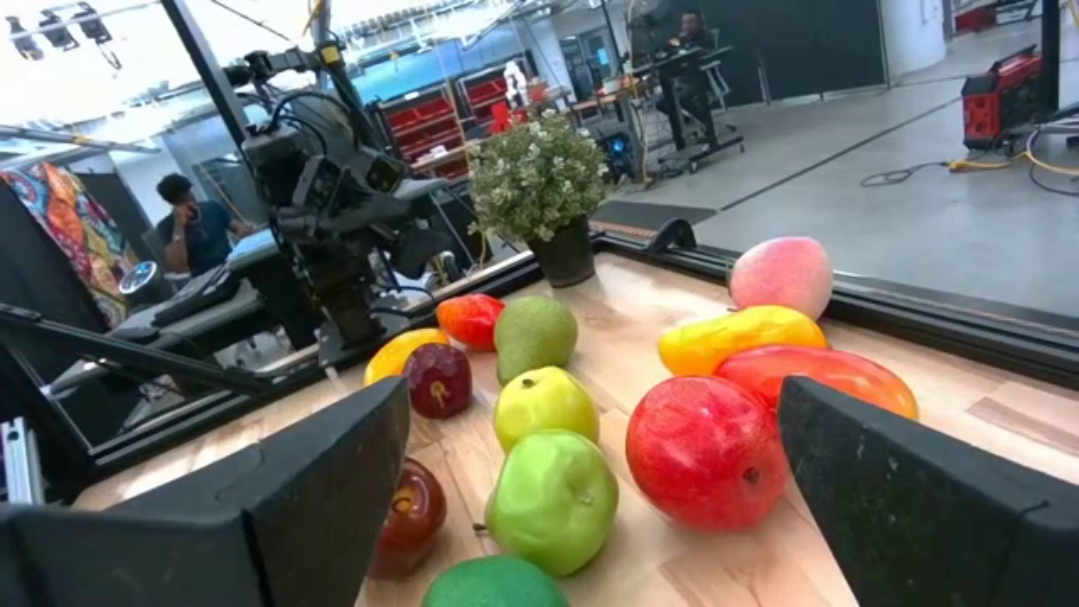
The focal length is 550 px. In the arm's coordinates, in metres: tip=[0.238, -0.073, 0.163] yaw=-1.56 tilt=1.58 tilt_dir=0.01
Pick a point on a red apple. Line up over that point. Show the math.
Red apple: at (705, 457)
Where the gripper would land: below the picture
Gap right in the picture ≈ 0.030 m
Gap up in the picture ≈ 0.129 m
Picture right, in the arm's axes = (cos(yaw), sin(yaw)) = (cos(-1.56), sin(-1.56)) = (0.011, -1.000)
Picture up, in the arm's axes = (-sin(yaw), cos(yaw)) = (1.000, 0.011)
Move = gap right × picture right + gap up × picture up = 0.030 × (0.011, -1.000) + 0.129 × (1.000, 0.011) = (0.129, -0.029) m
Goal = tip + move = (0.238, -0.073) + (0.129, -0.029) = (0.367, -0.102) m
Length of the move = √(0.129² + (-0.029)²) = 0.132 m
Lined up before the move (within 0.02 m)? 0.132 ≥ 0.02, so no
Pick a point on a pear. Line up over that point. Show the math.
Pear: at (536, 322)
Where the gripper would land: below the picture
Gap right in the picture ≈ -0.058 m
Gap up in the picture ≈ 0.367 m
Picture right, in the arm's axes = (cos(yaw), sin(yaw)) = (cos(-1.56), sin(-1.56)) = (0.011, -1.000)
Picture up, in the arm's axes = (-sin(yaw), cos(yaw)) = (1.000, 0.011)
Move = gap right × picture right + gap up × picture up = -0.058 × (0.011, -1.000) + 0.367 × (1.000, 0.011) = (0.366, 0.062) m
Goal = tip + move = (0.238, -0.073) + (0.366, 0.062) = (0.604, -0.011) m
Length of the move = √(0.366² + 0.062²) = 0.371 m
Lined up before the move (within 0.02 m)? 0.371 ≥ 0.02, so no
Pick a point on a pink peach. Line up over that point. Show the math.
Pink peach: at (781, 275)
Where the gripper would land: below the picture
Gap right in the picture ≈ 0.140 m
Gap up in the picture ≈ 0.304 m
Picture right, in the arm's axes = (cos(yaw), sin(yaw)) = (cos(-1.56), sin(-1.56)) = (0.011, -1.000)
Picture up, in the arm's axes = (-sin(yaw), cos(yaw)) = (1.000, 0.011)
Move = gap right × picture right + gap up × picture up = 0.140 × (0.011, -1.000) + 0.304 × (1.000, 0.011) = (0.306, -0.137) m
Goal = tip + move = (0.238, -0.073) + (0.306, -0.137) = (0.544, -0.210) m
Length of the move = √(0.306² + (-0.137)²) = 0.335 m
Lined up before the move (within 0.02 m)? 0.335 ≥ 0.02, so no
